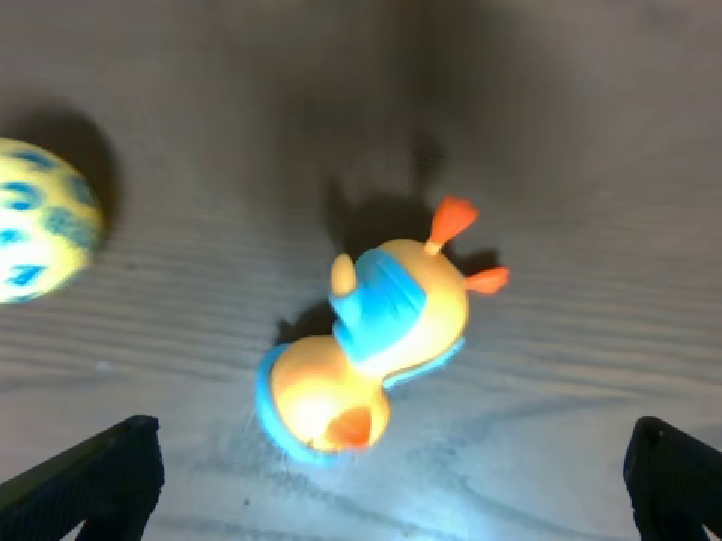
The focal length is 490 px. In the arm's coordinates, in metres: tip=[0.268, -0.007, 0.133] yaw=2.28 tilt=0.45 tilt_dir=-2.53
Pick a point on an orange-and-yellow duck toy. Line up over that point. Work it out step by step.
Orange-and-yellow duck toy: at (328, 376)
Where the gripper would land: (375, 358)
Error right in the picture ≈ -0.017 m
Error up in the picture ≈ -0.008 m
Picture right, in the arm's axes = (cos(yaw), sin(yaw)) = (cos(2.28), sin(2.28)) = (-0.651, 0.759)
Picture up, in the arm's axes = (-sin(yaw), cos(yaw)) = (-0.759, -0.651)
Move = error right × picture right + error up × picture up = -0.017 × (-0.651, 0.759) + (-0.008) × (-0.759, -0.651) = (0.017, -0.008) m
New position = tip + move = (0.268, -0.007) + (0.017, -0.008) = (0.285, -0.015) m
Length of the move = √(0.017² + (-0.008)²) = 0.019 m
Lined up before the move (within 0.02 m)? 0.019 < 0.02, so yes
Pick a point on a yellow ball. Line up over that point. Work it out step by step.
Yellow ball: at (0, 205)
Where the gripper would land: (375, 358)
Error right in the picture ≈ -0.131 m
Error up in the picture ≈ 0.055 m
Picture right, in the arm's axes = (cos(yaw), sin(yaw)) = (cos(2.28), sin(2.28)) = (-0.651, 0.759)
Picture up, in the arm's axes = (-sin(yaw), cos(yaw)) = (-0.759, -0.651)
Move = error right × picture right + error up × picture up = -0.131 × (-0.651, 0.759) + 0.055 × (-0.759, -0.651) = (0.044, -0.135) m
New position = tip + move = (0.268, -0.007) + (0.044, -0.135) = (0.312, -0.142) m
Length of the move = √(0.044² + (-0.135)²) = 0.142 m
Lined up before the move (within 0.02 m)? 0.142 ≥ 0.02, so no
